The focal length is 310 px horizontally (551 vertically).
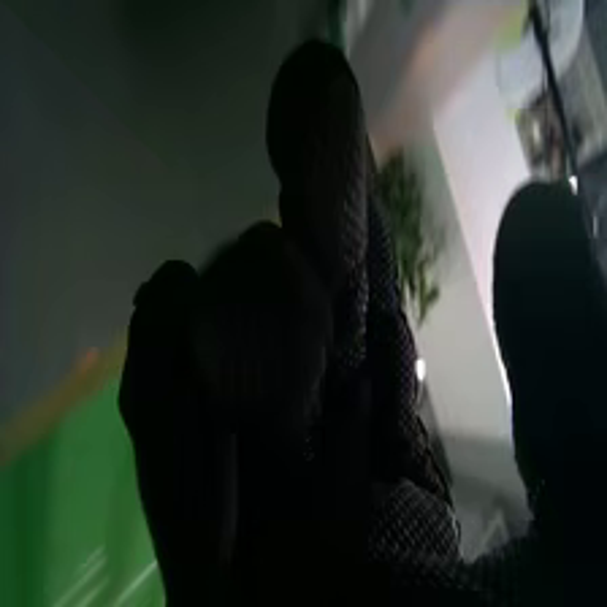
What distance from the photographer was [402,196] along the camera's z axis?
283.0cm
